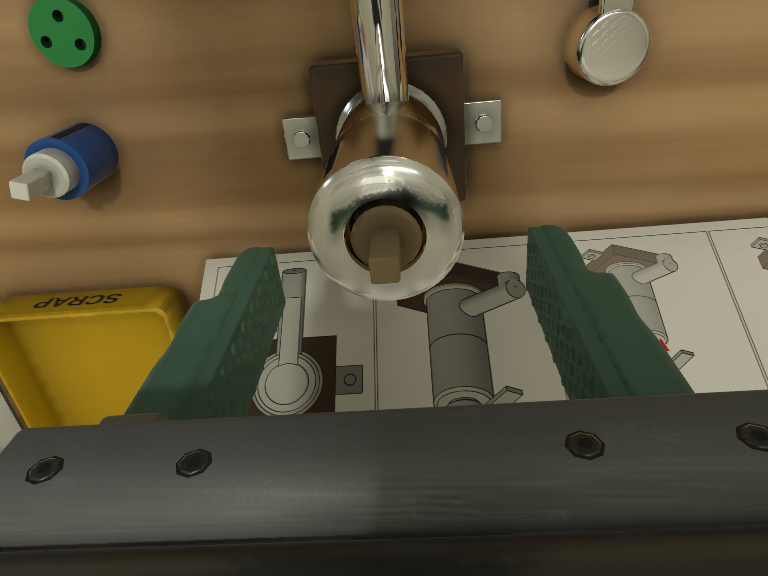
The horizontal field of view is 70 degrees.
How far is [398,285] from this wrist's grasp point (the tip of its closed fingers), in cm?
3.2

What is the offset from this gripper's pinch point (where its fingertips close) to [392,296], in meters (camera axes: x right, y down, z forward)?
(-0.002, 0.010, 0.034)

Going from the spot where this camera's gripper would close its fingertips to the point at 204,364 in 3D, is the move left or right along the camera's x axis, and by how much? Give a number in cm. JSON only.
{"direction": "left", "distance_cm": 4.2}

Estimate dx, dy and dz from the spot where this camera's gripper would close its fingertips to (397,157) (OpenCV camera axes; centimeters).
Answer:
(-0.1, -3.5, 1.2)

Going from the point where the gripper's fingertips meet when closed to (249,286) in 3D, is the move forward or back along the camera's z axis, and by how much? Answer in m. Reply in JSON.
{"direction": "back", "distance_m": 0.023}

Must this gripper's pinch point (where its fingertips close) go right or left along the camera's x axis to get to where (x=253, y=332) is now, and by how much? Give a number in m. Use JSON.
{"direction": "left", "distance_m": 0.038}

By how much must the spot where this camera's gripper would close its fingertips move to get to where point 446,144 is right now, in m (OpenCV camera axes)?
(0.029, -0.071, 0.132)

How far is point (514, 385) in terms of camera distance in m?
0.29

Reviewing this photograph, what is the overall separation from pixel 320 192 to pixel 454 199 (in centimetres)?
4.4

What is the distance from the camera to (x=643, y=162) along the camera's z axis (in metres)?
0.32

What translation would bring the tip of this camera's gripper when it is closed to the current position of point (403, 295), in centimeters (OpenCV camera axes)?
(0.2, 0.9, 3.4)

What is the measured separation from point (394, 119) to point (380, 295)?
0.242ft

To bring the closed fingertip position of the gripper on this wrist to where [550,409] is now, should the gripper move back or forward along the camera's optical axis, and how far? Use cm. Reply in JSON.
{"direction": "back", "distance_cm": 8.9}

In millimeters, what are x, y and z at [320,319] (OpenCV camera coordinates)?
(-38, 19, 325)

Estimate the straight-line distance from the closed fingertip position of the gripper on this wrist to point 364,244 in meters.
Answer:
0.03

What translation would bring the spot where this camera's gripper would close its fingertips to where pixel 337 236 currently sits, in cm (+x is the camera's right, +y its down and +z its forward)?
(-2.1, -1.1, 2.2)

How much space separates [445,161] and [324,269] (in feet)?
0.20

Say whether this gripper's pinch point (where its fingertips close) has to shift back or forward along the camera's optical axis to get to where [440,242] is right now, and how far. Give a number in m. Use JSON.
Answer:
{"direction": "forward", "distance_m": 0.022}

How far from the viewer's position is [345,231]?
19.1 centimetres

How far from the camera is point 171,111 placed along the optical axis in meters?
0.32
